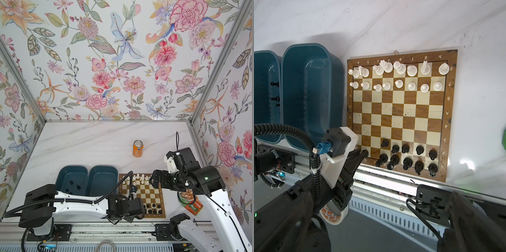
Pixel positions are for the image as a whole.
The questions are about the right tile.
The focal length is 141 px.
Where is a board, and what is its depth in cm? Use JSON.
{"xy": [401, 113], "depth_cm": 30.4}
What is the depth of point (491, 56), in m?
0.246
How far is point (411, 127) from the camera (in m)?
0.298
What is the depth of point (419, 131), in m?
0.292
